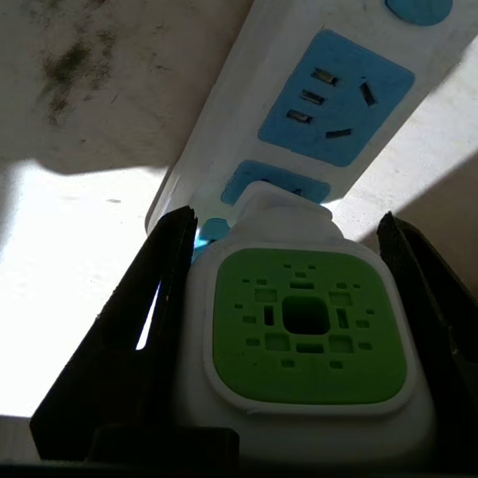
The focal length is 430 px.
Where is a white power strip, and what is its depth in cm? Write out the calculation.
Pixel: (338, 113)
Edge pixels: (237, 39), (374, 157)
Apparent span = √((374 - 237)² + (157 - 39)²) = 181 px
Real span ≈ 5.5 cm
Depth = focal length · real span / apparent span = 430 · 5.5 / 181 = 13.1 cm
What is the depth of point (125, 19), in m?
0.122
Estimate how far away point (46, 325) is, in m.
0.224
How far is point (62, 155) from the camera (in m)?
0.150
